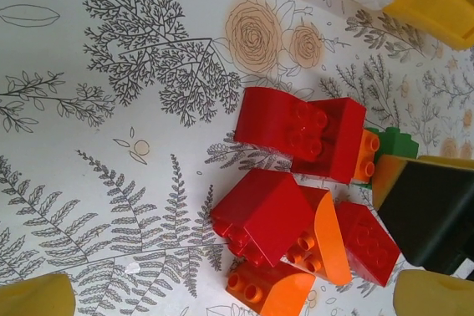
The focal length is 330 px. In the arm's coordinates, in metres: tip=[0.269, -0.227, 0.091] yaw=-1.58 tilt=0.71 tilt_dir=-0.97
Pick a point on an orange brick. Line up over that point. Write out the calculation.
Orange brick: pixel (271, 293)
Spot straight below the gripper: (141, 231)
Error right in the picture ≈ 0.055 m
Error up in the picture ≈ -0.034 m
Picture right, in the arm's axes = (cos(yaw), sin(yaw)) = (cos(-1.58), sin(-1.58)) = (-0.009, -1.000)
Picture up, in the arm's axes = (-sin(yaw), cos(yaw)) = (1.000, -0.009)
Move = error right · picture right + error up · picture up = 0.055 · (-0.009, -1.000) + (-0.034) · (1.000, -0.009) = (-0.034, -0.055) m
Target = tip + move = (0.269, -0.227) + (-0.034, -0.055) = (0.235, -0.282) m
Distance to move = √((-0.034)² + (-0.055)²) = 0.065 m
Already lined up (within 0.02 m)? 0.065 ≥ 0.02, so no
